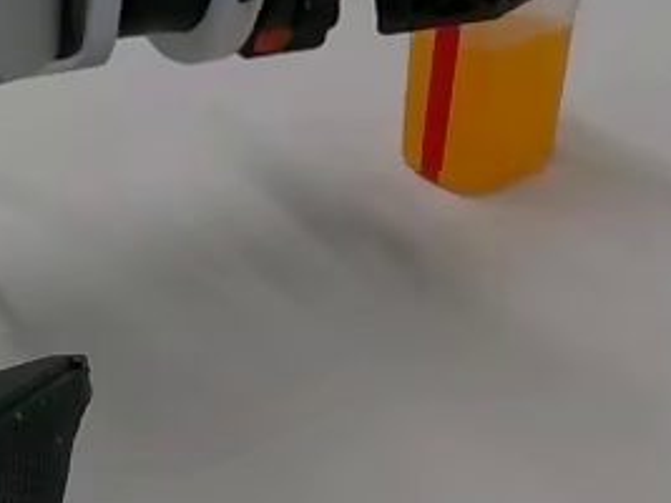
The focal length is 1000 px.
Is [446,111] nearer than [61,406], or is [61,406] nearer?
[61,406]

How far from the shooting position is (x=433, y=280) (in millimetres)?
336

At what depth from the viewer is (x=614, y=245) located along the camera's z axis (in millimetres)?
359

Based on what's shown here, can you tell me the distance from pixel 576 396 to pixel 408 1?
0.122 m

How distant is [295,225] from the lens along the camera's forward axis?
0.364 metres

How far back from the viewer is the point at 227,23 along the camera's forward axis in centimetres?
27.0

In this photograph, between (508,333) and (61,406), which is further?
(508,333)

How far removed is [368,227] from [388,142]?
0.069 meters

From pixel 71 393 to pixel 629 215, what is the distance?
311mm

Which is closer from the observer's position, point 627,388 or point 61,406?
point 61,406

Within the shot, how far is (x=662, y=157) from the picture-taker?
0.417m

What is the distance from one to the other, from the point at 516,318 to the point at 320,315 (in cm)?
6.3

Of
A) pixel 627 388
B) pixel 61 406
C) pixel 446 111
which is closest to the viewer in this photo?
pixel 61 406

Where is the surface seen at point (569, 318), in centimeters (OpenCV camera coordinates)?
(7.5, 2.2, 32.0)

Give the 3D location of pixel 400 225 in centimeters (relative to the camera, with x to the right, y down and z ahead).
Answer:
(2.4, -0.9, 36.6)

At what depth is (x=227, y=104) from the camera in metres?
0.446

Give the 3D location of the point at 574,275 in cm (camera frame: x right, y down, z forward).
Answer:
(8.2, 0.9, 34.2)

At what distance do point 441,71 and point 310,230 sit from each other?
0.074 m

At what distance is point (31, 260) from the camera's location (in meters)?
0.337

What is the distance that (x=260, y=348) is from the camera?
301 millimetres

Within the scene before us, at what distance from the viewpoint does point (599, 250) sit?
355mm

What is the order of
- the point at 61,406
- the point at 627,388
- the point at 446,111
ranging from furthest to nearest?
the point at 446,111, the point at 627,388, the point at 61,406

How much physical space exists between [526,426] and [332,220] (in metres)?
0.121
